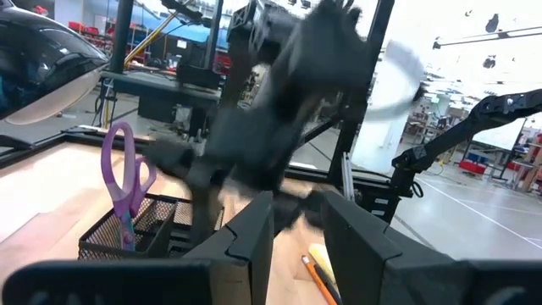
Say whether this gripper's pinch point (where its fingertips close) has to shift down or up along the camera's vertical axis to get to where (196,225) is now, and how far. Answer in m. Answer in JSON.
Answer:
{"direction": "down", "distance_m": 0.035}

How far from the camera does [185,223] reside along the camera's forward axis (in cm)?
37.3

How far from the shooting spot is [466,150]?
380.2 centimetres

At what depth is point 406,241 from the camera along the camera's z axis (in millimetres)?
66

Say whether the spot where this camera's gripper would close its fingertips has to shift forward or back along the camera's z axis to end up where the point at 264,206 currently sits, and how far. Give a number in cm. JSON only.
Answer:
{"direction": "back", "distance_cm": 2.0}

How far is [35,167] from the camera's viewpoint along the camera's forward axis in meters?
0.42

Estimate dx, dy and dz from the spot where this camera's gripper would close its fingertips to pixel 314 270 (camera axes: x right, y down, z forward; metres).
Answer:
(0.042, 0.127, 0.238)

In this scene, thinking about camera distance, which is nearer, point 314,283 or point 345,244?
point 345,244

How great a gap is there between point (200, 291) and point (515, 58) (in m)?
3.85

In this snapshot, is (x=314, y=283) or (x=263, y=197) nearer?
(x=263, y=197)

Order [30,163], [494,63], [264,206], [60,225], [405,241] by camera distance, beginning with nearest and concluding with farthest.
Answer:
[405,241] < [264,206] < [60,225] < [30,163] < [494,63]

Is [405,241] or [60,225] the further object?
[60,225]

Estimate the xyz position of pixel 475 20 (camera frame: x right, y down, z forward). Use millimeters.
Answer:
(2163, -1442, 2902)

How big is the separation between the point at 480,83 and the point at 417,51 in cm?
87.7

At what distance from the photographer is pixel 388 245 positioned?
0.209 ft

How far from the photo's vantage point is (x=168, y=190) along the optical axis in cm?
44.7

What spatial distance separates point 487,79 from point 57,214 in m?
3.84

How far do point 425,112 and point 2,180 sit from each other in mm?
3861

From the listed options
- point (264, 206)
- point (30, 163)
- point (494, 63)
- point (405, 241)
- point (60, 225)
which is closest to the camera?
point (405, 241)

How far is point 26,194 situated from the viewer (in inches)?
13.96

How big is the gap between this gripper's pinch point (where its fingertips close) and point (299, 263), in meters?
0.27

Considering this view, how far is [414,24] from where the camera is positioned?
109.55 inches

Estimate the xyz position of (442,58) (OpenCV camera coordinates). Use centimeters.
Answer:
(200.2, -114.4, 321.6)

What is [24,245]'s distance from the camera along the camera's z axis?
0.28 metres

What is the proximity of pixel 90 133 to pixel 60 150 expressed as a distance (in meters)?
0.11

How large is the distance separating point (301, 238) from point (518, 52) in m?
3.60

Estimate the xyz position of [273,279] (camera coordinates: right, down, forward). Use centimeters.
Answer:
(0.0, 14.4, 31.9)
